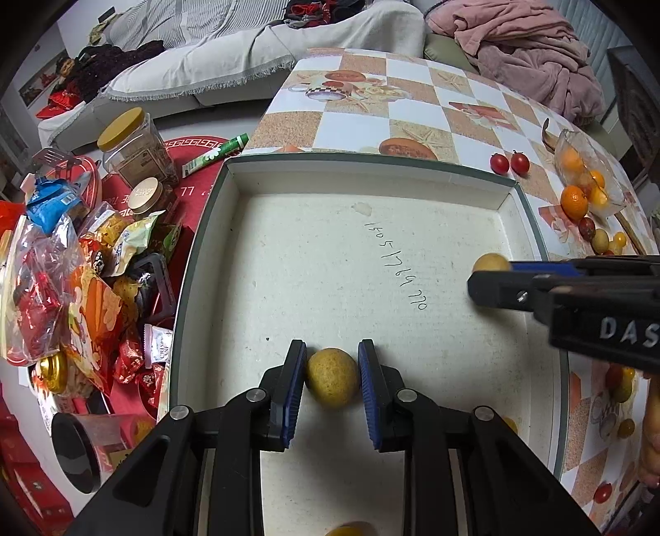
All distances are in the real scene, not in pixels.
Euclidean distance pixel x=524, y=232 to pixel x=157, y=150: 57.0 cm
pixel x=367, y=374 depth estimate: 9.5 cm
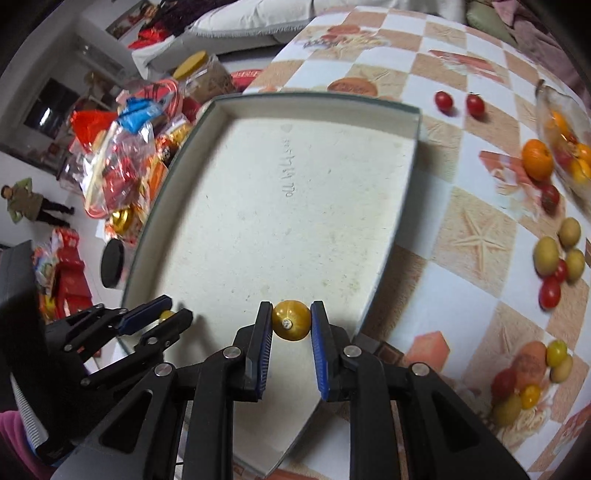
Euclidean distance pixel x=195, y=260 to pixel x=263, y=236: 7.3 cm
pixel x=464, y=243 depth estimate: 12.4 cm
